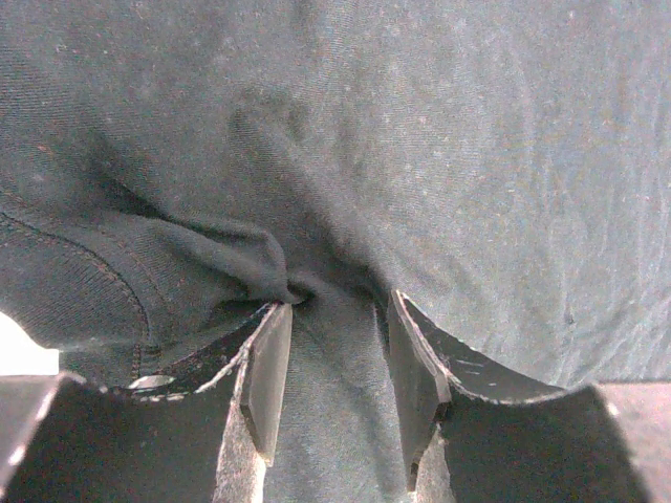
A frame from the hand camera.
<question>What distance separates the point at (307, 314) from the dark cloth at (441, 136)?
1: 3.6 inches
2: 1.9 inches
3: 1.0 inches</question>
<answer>1: 3.6 inches</answer>
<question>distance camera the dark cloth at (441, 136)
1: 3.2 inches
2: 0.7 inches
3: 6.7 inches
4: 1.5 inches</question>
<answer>3: 6.7 inches</answer>
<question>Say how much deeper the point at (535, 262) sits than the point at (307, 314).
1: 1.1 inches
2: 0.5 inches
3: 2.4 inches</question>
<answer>3: 2.4 inches</answer>
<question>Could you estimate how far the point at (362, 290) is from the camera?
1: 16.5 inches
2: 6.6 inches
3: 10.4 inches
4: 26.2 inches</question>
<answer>2: 6.6 inches</answer>
